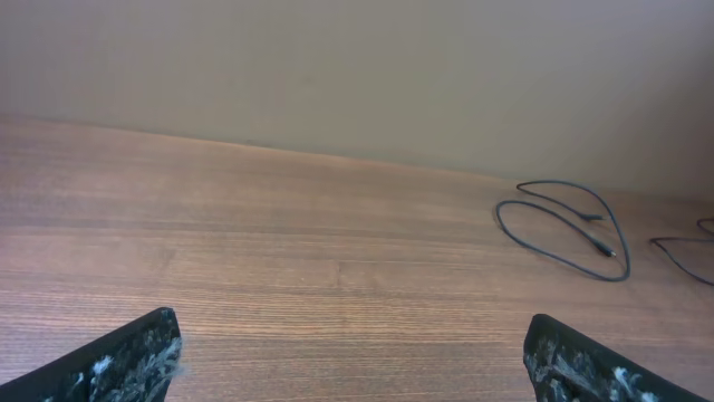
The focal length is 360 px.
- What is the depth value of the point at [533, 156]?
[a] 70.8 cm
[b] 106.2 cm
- [a]
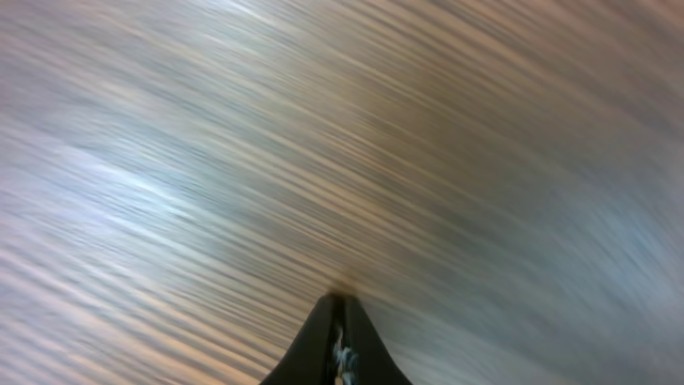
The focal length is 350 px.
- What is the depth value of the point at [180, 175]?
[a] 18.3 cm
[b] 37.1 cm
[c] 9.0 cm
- [c]
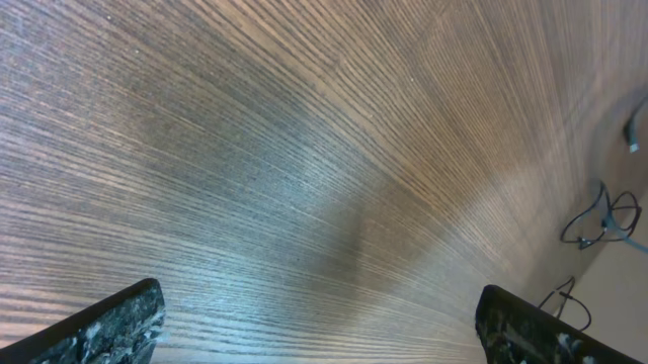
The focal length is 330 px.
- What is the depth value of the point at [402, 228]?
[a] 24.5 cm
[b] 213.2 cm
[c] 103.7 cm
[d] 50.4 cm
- [a]
